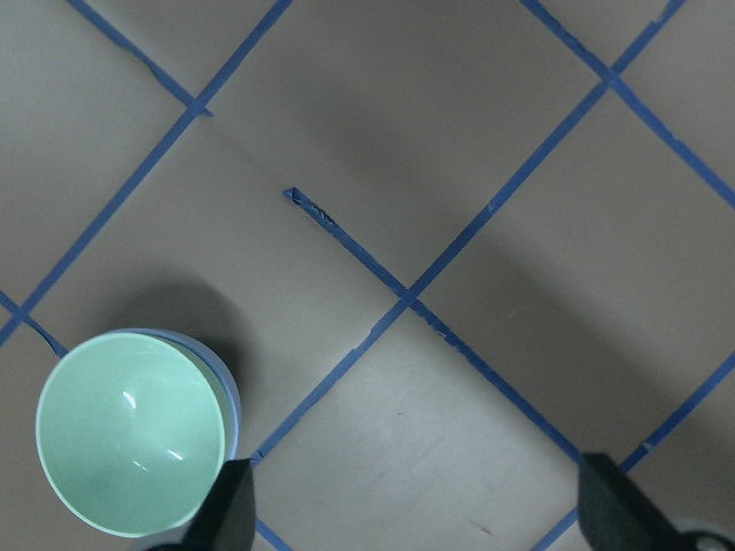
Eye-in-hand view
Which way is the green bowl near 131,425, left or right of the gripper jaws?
left
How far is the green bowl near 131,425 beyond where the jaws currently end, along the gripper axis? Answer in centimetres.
28.0 cm
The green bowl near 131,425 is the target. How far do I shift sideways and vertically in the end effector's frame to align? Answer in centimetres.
21.7 cm to the left / 10.0 cm down
